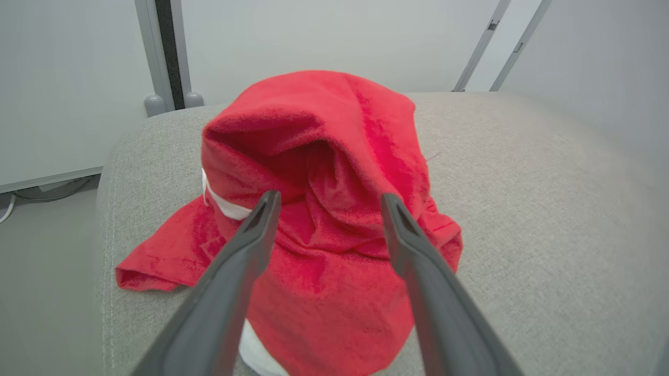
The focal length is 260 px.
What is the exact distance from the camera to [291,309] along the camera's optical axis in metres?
0.120

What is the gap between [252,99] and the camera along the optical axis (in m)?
0.114

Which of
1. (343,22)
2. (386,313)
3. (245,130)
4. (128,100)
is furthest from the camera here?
(343,22)

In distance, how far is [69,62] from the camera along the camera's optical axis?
43.1cm

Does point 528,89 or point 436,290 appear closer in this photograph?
point 436,290

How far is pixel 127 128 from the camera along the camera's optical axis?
558mm

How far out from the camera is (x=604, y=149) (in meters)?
0.503

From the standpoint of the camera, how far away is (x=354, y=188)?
0.116m

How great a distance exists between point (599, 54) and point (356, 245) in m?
1.036

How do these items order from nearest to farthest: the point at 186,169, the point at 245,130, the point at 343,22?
the point at 245,130, the point at 186,169, the point at 343,22

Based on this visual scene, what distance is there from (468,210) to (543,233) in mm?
89

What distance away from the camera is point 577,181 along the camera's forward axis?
1.195 feet

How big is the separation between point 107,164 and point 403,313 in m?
0.335

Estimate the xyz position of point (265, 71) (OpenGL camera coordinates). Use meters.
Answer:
(-0.168, 0.288, -0.639)

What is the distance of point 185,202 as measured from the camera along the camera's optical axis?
218 mm

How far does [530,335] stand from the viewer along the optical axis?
18.2 centimetres

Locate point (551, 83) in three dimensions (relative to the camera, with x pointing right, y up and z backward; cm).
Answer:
(72.7, 33.9, -81.5)

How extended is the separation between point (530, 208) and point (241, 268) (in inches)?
13.09

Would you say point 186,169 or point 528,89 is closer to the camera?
point 186,169

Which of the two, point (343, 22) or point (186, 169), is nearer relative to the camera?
point (186, 169)

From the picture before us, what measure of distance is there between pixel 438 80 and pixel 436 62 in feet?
0.306

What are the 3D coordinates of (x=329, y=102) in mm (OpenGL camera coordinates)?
(-2, 39, -121)
